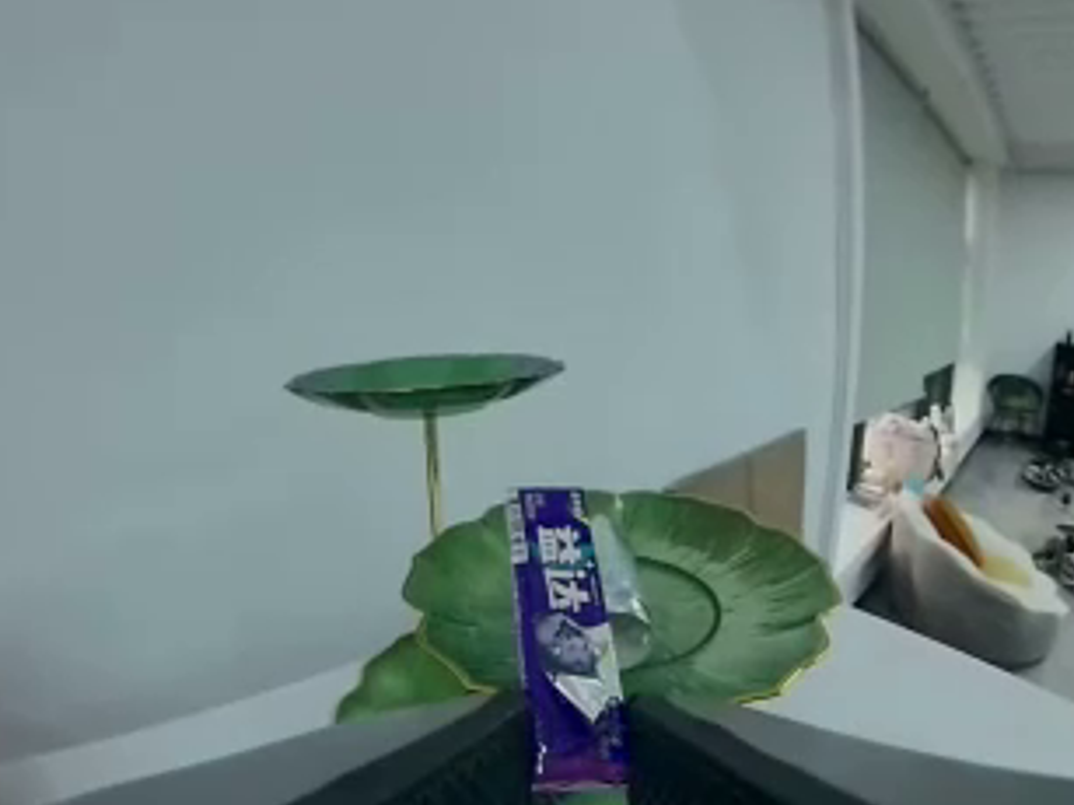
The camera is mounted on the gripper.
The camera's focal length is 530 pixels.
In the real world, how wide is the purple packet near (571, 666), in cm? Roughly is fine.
Probably around 2 cm.

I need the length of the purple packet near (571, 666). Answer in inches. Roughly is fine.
Around 3 in, longest side.

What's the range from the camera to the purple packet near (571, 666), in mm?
It's roughly 112 mm from the lens.

